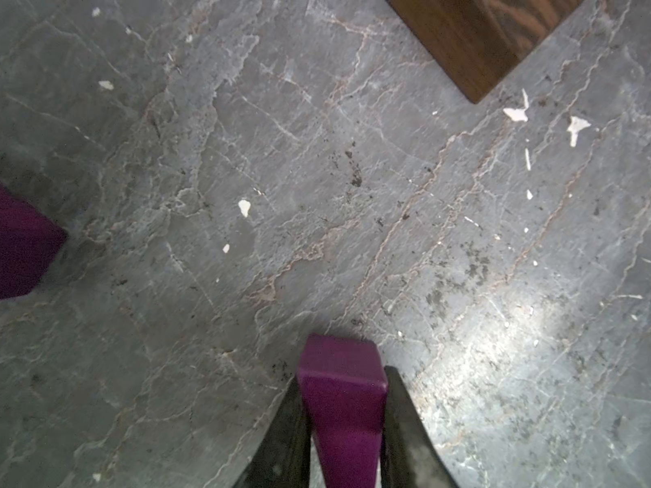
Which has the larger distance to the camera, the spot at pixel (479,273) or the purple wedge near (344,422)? spot at pixel (479,273)
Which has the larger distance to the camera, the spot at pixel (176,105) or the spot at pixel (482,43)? spot at pixel (176,105)
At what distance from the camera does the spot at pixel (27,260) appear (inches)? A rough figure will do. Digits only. 4
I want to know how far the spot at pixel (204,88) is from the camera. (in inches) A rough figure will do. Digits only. 4
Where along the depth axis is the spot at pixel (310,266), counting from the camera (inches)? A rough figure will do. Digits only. 4
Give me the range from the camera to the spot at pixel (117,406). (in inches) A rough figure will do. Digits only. 4
